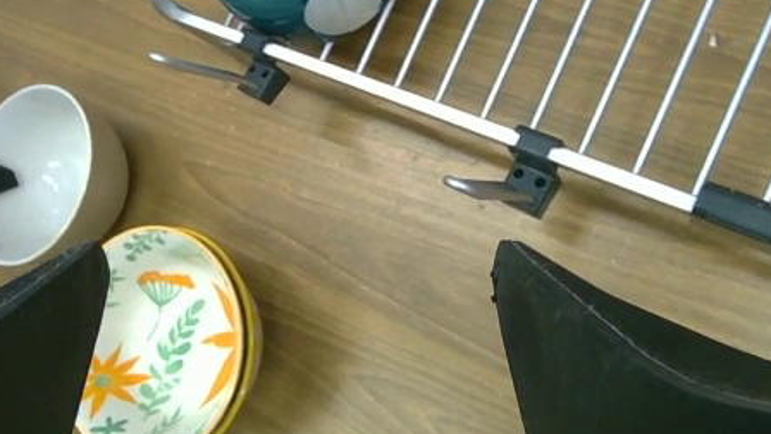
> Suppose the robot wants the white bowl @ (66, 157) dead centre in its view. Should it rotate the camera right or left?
left
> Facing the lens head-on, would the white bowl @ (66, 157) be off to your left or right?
right
